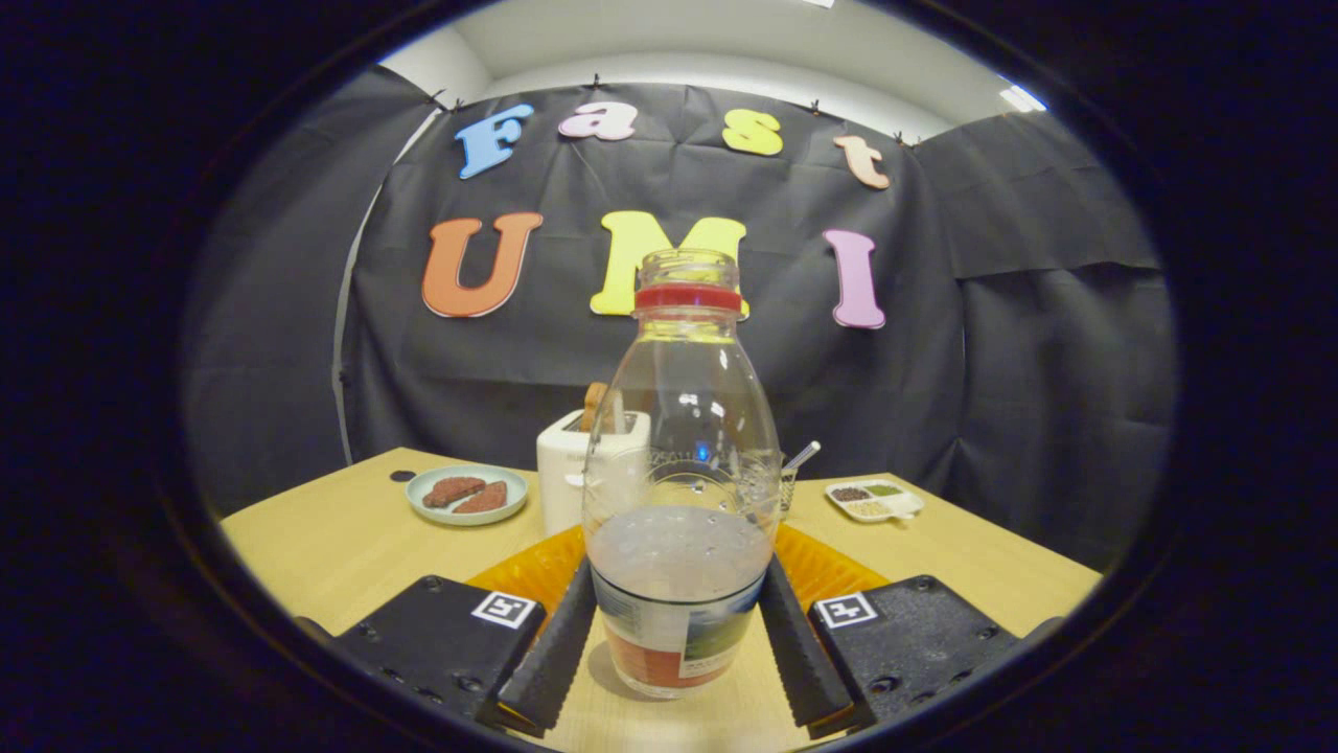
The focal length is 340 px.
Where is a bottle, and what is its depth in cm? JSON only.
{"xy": [681, 505], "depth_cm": 8.3}
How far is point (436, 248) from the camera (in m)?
0.638
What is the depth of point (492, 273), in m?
0.655
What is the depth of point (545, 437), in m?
0.332
